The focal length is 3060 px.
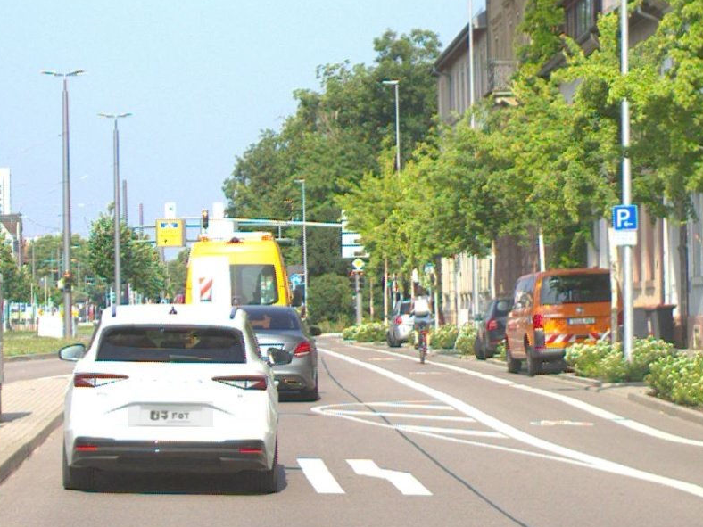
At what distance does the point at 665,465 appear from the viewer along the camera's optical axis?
103 feet

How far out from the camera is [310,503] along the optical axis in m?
24.9

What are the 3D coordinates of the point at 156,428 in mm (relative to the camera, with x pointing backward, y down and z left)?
(-24768, 1331, 1584)

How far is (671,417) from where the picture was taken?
1592 inches

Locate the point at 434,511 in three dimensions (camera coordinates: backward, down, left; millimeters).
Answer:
(-24533, 1975, -665)

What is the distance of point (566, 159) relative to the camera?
2574 inches

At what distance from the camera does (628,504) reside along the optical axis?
1009 inches

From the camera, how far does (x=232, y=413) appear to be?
24.7 metres

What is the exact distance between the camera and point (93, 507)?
24.1m

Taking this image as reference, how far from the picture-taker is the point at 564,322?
58.0 m

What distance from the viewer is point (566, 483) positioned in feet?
92.2

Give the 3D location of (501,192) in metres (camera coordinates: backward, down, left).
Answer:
(-77.37, -1.79, -3.79)
